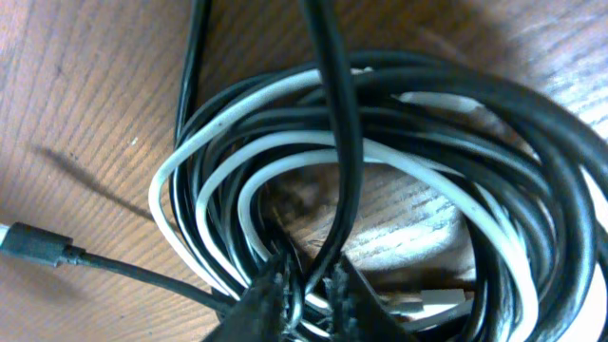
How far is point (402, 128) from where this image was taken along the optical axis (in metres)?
0.068

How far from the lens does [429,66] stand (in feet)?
0.199

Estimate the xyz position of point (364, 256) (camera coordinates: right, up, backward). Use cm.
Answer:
(2.2, -3.0, -10.7)

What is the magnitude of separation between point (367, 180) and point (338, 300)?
0.036 m

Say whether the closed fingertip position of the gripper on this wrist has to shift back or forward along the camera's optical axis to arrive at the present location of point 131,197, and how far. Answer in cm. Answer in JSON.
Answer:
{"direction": "forward", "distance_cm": 3.6}

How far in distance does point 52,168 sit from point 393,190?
149 millimetres

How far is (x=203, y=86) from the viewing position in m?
0.095

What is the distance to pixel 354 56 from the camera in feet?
0.231

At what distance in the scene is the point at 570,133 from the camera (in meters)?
0.057

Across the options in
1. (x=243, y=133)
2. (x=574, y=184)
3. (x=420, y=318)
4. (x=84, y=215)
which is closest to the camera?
(x=574, y=184)

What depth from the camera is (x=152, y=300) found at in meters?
0.168

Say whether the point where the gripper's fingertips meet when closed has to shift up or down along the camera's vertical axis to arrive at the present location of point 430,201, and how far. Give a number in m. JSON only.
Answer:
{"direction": "up", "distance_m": 0.025}

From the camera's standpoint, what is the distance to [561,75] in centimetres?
6.6

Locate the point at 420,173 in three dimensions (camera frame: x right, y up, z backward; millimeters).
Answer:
(26, -1, -68)

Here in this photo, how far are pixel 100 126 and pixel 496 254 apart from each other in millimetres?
138

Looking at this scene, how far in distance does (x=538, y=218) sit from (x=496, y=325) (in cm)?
3.4

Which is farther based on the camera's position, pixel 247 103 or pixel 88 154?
pixel 88 154

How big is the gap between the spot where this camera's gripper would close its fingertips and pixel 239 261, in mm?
22

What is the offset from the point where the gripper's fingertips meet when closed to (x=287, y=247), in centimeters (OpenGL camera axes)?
(-0.5, 0.8, -1.2)

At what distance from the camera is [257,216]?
0.103 m

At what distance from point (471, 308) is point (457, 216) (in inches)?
1.15

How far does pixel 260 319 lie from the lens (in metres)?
0.059

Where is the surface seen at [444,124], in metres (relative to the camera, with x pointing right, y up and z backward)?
(0.031, 0.010, -0.067)

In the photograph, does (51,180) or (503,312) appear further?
(51,180)

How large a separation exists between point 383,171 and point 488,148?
0.096 ft

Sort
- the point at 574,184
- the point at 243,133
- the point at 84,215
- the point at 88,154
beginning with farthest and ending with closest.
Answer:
the point at 84,215 → the point at 88,154 → the point at 243,133 → the point at 574,184

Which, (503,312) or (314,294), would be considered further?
(314,294)
